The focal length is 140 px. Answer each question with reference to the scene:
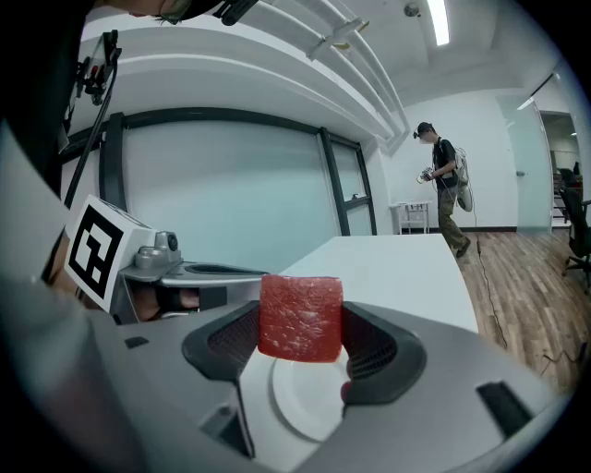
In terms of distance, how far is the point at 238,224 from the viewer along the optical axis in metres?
0.849

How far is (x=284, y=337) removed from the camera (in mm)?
91

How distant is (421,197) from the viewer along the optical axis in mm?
2122

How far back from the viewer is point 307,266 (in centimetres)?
57.3

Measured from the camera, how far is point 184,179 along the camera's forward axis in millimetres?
623

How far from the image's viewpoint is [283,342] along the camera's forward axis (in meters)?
0.090

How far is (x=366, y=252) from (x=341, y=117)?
4.385 ft

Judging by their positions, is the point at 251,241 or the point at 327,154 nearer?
the point at 251,241

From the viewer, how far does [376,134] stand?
5.632 ft

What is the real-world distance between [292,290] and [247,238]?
2.804 ft

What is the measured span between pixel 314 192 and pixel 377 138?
5.068 feet

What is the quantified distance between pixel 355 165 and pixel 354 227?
928mm

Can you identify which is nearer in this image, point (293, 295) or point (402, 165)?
point (293, 295)

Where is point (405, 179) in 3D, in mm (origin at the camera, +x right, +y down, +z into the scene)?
(2117, -1117, 2237)

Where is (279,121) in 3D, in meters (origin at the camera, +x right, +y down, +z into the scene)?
(-0.155, -0.945, 0.953)

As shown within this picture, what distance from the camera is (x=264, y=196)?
0.963 meters

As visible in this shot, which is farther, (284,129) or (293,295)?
(284,129)
